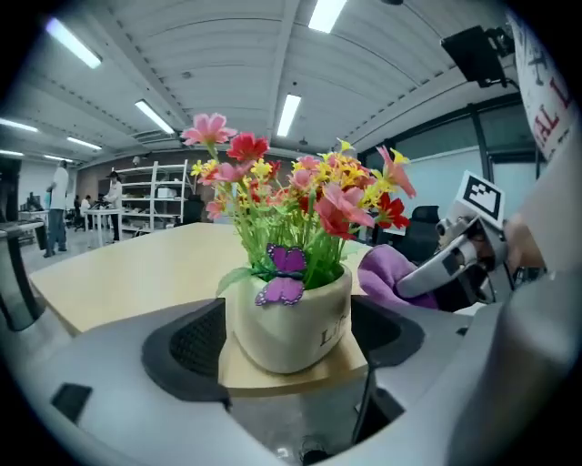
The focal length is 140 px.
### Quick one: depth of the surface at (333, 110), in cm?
~200 cm

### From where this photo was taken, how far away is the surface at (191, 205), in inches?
~107 in

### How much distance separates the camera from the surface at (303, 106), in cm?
~201 cm

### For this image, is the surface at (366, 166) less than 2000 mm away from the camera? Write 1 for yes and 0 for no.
0

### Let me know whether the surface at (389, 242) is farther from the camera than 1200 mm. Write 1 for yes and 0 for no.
1

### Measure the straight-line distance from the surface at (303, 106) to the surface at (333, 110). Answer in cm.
~56 cm

